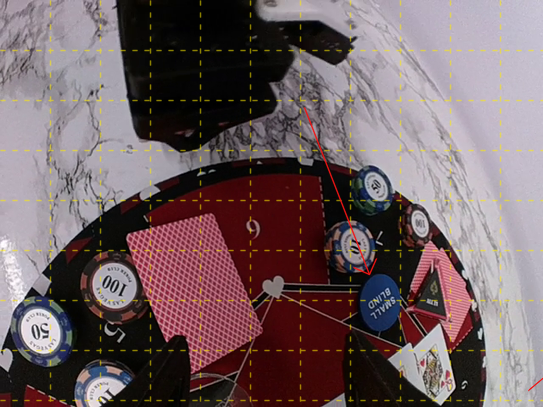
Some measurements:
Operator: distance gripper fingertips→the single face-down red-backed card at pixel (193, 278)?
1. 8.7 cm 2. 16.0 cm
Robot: 1
